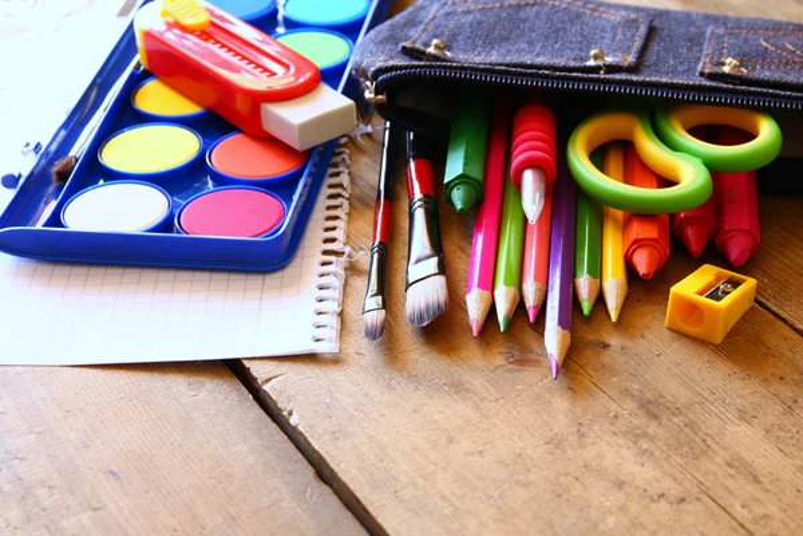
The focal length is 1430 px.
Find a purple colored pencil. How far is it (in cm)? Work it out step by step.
Position in the image: (560, 270)
Endpoints: (554, 377), (562, 146)
Span in the image = sqrt((562 - 554)^2 + (377 - 146)^2) = 231 px
Actual span: about 6.9 cm
Distance from the camera = focal length * actual span / span in the image = 1430 * 6.9 / 231 = 42.7 cm
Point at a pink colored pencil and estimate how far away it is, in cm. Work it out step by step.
Position in the image: (487, 221)
Endpoints: (474, 334), (503, 95)
Span in the image = sqrt((503 - 474)^2 + (334 - 95)^2) = 241 px
Actual span: about 7.4 cm
Distance from the camera = focal length * actual span / span in the image = 1430 * 7.4 / 241 = 43.9 cm
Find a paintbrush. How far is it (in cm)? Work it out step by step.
Position in the image: (379, 241)
Endpoints: (371, 338), (390, 123)
Span in the image = sqrt((390 - 371)^2 + (338 - 123)^2) = 216 px
Actual span: about 6.7 cm
Distance from the camera = focal length * actual span / span in the image = 1430 * 6.7 / 216 = 44.4 cm
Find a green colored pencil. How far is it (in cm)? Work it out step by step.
Position in the image: (588, 247)
Endpoints: (585, 315), (594, 152)
Span in the image = sqrt((594 - 585)^2 + (315 - 152)^2) = 163 px
Actual span: about 5.0 cm
Distance from the camera = focal length * actual span / span in the image = 1430 * 5.0 / 163 = 43.9 cm
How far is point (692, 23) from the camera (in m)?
0.50
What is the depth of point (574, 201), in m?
0.45
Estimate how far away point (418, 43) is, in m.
0.48
